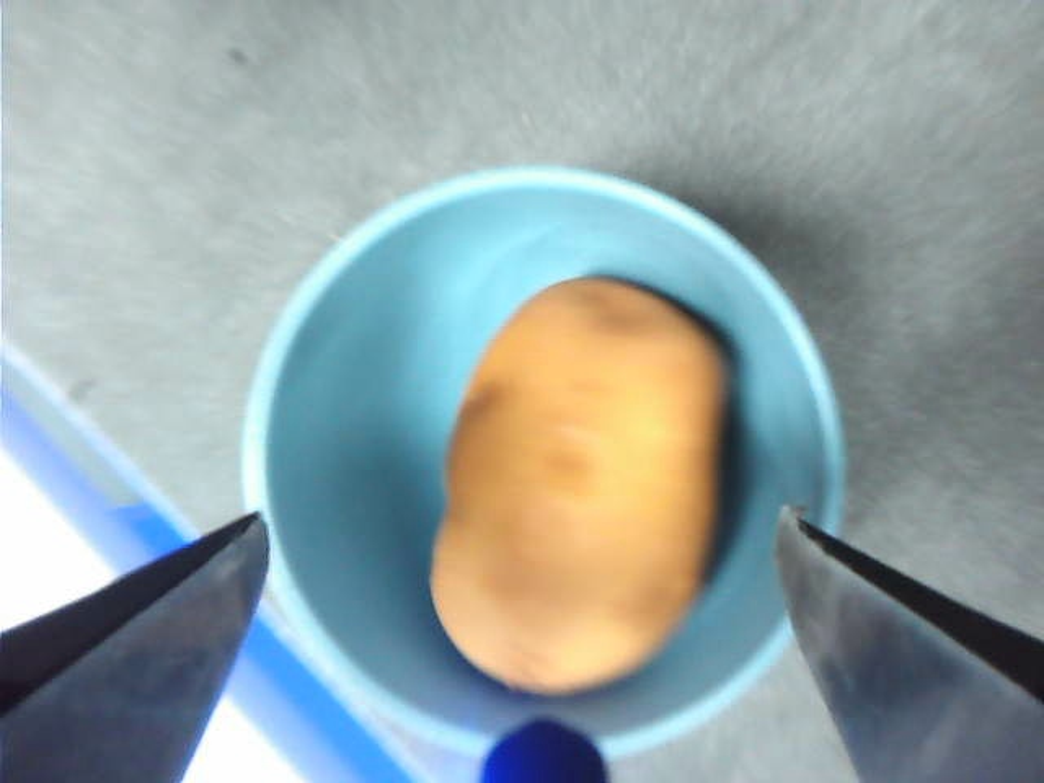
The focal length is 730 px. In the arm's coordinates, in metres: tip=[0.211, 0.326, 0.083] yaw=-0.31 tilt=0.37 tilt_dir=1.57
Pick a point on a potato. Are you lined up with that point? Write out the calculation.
Potato: at (579, 480)
Spot straight below the gripper: (563, 477)
Gap right in the image ≈ 0.008 m
Gap up in the image ≈ 0.007 m
Image right, in the arm's axes = (cos(yaw), sin(yaw)) = (cos(-0.31), sin(-0.31)) = (0.952, -0.305)
Image up, in the arm's axes = (-sin(yaw), cos(yaw)) = (0.305, 0.952)
Move = gap right × image right + gap up × image up = 0.008 × (0.952, -0.305) + 0.007 × (0.305, 0.952) = (0.010, 0.004) m
Goal = tip + move = (0.211, 0.326) + (0.010, 0.004) = (0.221, 0.330) m
Length of the move = √(0.010² + 0.004²) = 0.011 m
Lined up (within 0.02 m)? 0.011 < 0.02, so yes
